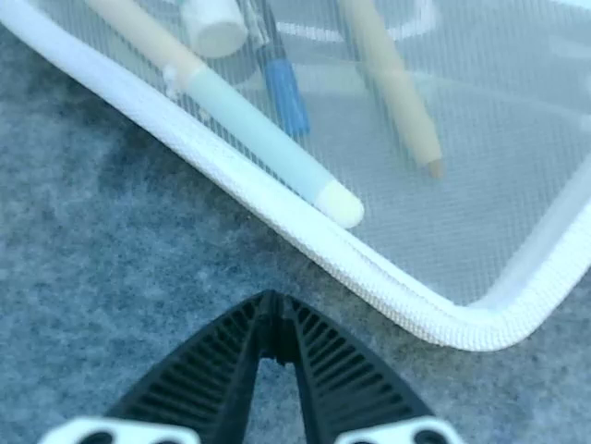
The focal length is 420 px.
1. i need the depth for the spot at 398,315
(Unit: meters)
0.120m
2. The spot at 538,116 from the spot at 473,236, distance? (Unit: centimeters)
4.9cm
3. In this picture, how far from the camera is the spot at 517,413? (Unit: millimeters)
131mm
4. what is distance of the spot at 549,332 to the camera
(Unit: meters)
0.134m
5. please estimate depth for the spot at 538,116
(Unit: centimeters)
14.5cm
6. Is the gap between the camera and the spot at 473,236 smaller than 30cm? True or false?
true
